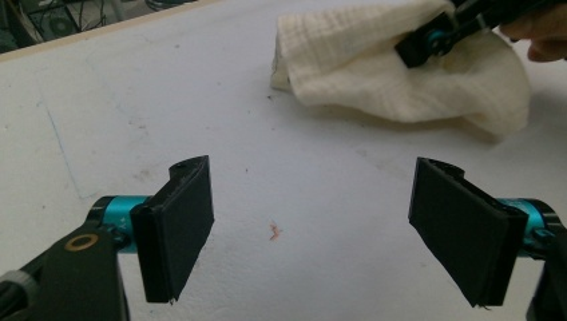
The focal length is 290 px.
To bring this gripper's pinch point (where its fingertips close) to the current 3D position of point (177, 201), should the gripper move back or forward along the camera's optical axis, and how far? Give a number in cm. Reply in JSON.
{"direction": "back", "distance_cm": 3.7}

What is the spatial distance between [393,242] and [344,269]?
36 millimetres

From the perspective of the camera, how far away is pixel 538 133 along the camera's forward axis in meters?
0.235

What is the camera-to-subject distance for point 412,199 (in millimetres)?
107

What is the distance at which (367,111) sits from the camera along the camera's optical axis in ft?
0.786

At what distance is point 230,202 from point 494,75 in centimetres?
21.4

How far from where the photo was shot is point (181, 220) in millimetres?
78

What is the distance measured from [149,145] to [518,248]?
23.6 cm

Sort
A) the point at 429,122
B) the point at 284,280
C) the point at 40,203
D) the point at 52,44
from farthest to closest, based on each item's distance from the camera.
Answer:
the point at 52,44 > the point at 429,122 > the point at 40,203 > the point at 284,280

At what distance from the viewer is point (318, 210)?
190 mm

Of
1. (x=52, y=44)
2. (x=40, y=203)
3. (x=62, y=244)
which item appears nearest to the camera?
(x=62, y=244)

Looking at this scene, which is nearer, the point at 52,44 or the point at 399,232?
the point at 399,232

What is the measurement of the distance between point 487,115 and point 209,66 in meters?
0.262

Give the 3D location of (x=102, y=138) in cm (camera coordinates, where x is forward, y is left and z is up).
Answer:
(23.9, 15.1, 1.8)

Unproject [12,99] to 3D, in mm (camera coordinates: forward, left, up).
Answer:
(279, 263, 59)

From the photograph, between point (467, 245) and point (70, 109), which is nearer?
point (467, 245)

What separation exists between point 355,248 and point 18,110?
12.59 inches

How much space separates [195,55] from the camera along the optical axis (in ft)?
1.079

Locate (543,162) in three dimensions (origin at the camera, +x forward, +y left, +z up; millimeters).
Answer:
(214, -193, -1)

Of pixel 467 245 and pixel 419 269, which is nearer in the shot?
pixel 467 245

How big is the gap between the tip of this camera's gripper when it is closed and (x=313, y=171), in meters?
0.099

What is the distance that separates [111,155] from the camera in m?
0.226

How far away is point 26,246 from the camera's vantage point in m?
0.176

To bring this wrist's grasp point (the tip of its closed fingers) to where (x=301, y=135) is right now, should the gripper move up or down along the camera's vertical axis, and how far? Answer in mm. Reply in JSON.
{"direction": "up", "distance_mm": 28}

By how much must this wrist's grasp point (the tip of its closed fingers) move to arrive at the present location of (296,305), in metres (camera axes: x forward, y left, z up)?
(0.038, 0.003, -0.068)

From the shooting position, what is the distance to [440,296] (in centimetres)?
15.3
